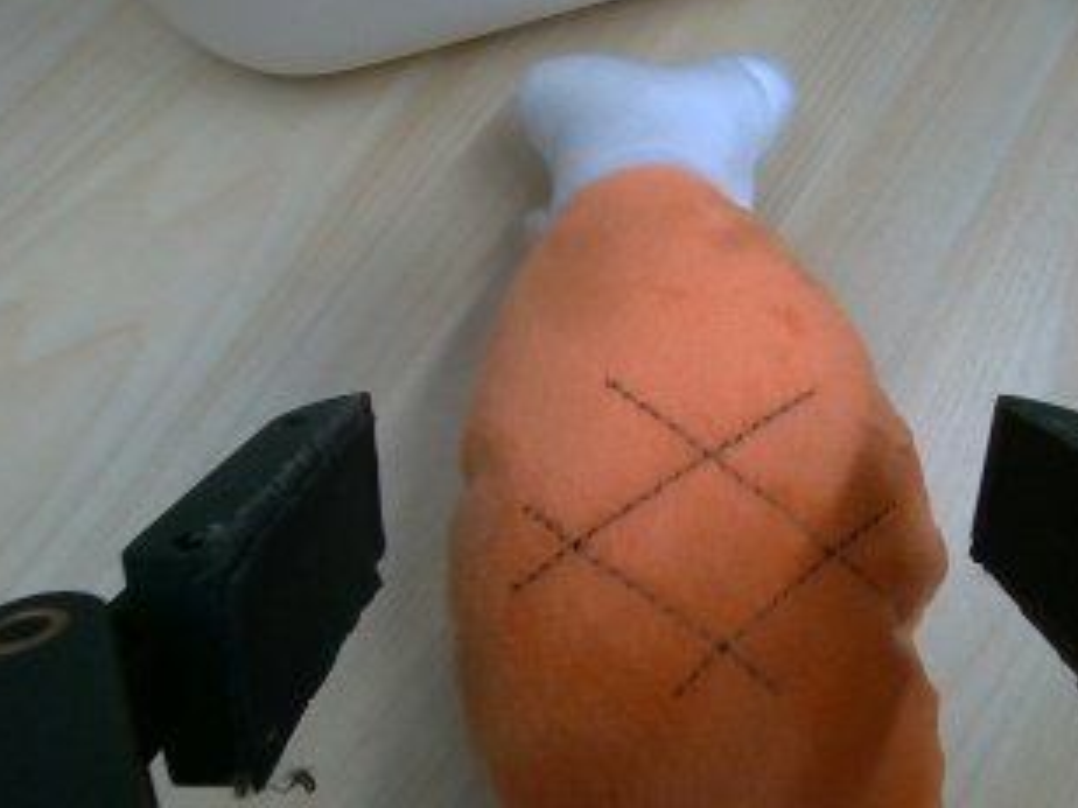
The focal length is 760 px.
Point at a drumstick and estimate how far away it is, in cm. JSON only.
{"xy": [694, 494], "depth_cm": 10.2}
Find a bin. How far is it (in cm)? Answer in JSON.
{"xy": [362, 15], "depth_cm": 14.4}
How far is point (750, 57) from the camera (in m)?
0.147
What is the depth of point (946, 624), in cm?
15.1
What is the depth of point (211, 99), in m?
0.163
